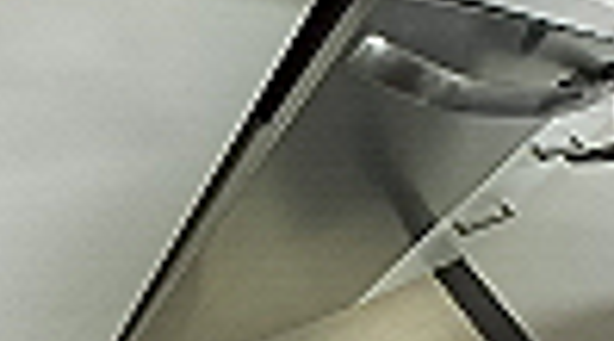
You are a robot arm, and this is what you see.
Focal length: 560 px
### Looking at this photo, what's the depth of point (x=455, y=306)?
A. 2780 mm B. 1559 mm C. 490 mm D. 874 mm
B.

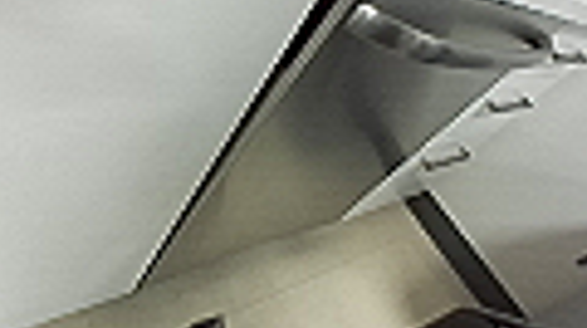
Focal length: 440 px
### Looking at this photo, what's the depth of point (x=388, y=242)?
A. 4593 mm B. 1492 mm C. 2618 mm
B.

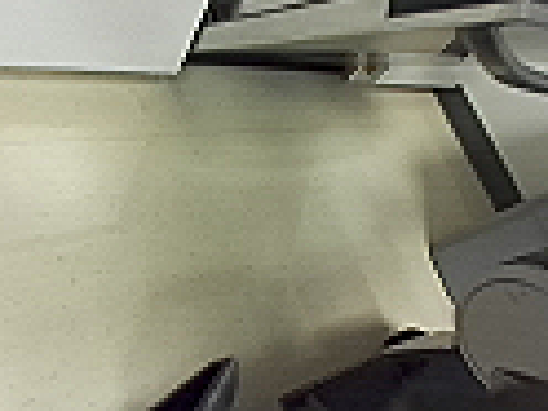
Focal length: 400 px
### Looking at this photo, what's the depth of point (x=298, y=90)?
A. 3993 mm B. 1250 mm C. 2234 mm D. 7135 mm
B.

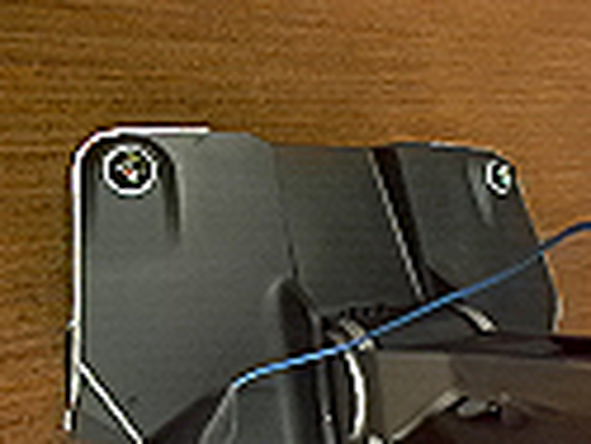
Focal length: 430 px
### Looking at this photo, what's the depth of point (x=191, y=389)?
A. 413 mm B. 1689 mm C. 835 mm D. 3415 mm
A.

